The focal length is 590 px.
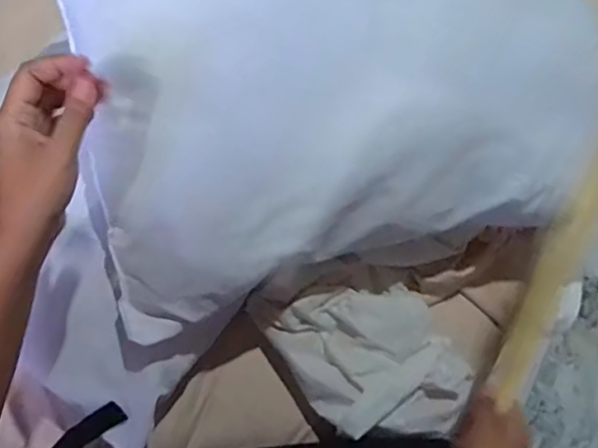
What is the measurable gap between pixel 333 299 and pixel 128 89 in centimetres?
31.4

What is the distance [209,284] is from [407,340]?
0.807 feet

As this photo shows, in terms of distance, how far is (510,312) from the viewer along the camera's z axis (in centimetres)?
70.0

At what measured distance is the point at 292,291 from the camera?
66.1 cm

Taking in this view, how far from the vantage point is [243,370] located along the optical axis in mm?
676

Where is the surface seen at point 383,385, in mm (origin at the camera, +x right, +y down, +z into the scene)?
(91, 174, 650)

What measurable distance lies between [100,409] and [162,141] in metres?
0.272

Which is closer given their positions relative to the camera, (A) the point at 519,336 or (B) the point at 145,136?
(B) the point at 145,136

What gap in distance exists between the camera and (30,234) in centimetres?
40.4

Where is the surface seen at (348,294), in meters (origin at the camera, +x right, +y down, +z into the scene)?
(0.054, 0.078, 0.663)

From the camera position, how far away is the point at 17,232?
0.400 metres

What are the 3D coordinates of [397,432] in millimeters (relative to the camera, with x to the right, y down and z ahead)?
(104, 221, 640)

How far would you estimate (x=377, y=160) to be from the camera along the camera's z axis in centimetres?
56.0

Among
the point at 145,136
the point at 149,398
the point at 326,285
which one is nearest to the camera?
the point at 145,136

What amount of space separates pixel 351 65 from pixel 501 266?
12.73 inches

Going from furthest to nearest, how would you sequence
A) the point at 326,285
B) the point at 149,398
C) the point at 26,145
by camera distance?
the point at 326,285 → the point at 149,398 → the point at 26,145

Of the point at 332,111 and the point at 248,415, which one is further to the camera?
the point at 248,415

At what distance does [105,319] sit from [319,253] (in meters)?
0.220

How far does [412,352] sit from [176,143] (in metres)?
0.350

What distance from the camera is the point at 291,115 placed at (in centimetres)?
53.5

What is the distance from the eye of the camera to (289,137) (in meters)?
0.537

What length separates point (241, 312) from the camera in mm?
660

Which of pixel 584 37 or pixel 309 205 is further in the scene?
pixel 584 37
